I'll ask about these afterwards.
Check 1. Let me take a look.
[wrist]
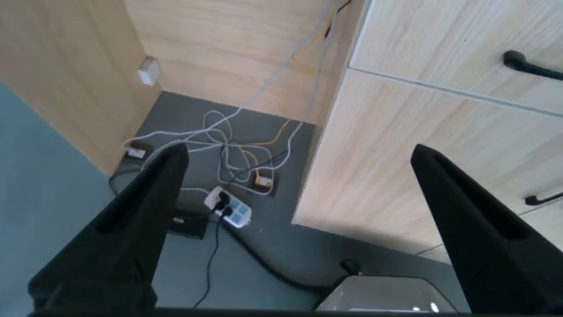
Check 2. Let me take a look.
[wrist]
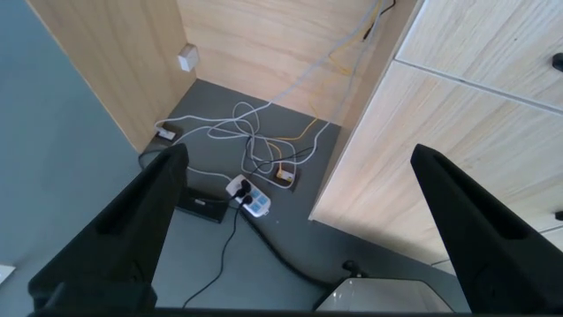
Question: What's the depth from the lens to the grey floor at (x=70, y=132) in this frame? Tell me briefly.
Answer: Its depth is about 1.116 meters.

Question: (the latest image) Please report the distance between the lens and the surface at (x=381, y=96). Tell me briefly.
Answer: The surface at (x=381, y=96) sits about 0.477 meters away.

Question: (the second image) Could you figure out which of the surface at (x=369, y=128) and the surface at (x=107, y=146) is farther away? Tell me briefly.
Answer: The surface at (x=107, y=146) lies farther out.

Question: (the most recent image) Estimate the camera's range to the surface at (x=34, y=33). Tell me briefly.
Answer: Around 1.330 meters.

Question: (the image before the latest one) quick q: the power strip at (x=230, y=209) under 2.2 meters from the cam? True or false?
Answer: True.

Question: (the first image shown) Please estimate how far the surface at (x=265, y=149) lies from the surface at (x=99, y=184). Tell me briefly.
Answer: 0.602 meters or so.

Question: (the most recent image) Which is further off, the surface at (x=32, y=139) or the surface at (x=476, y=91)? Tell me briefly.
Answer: the surface at (x=32, y=139)

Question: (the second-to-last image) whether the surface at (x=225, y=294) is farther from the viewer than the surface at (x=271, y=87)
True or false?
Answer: False.

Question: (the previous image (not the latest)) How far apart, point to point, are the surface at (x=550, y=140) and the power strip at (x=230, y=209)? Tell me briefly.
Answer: 0.838 meters

